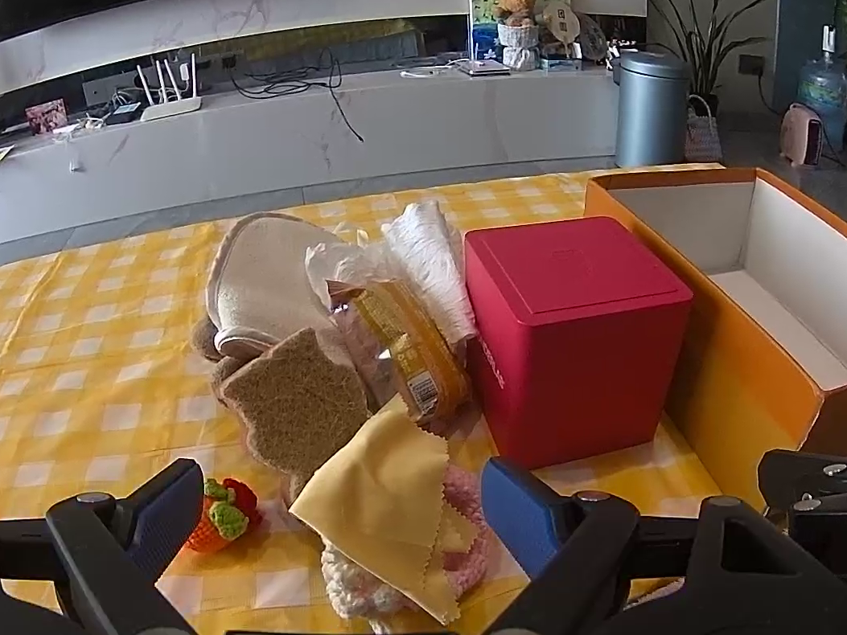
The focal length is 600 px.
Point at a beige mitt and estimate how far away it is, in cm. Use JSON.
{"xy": [259, 279], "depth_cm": 42.3}
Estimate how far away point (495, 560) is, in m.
0.320
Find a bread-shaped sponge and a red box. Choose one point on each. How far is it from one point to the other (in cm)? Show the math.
Bread-shaped sponge: pixel (299, 401), depth ≈ 33.4 cm
Red box: pixel (573, 335), depth ≈ 31.6 cm
Offset across the image ≈ 15.6 cm
Depth offset = 33.4 - 31.6 = 1.8 cm
Distance = √(offset across the image² + depth offset²) = √(15.6² + 1.8²) = 15.7 cm
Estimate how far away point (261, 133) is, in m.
1.799
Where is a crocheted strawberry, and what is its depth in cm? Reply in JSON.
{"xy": [227, 514], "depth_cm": 32.8}
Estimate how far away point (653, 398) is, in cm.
35.4
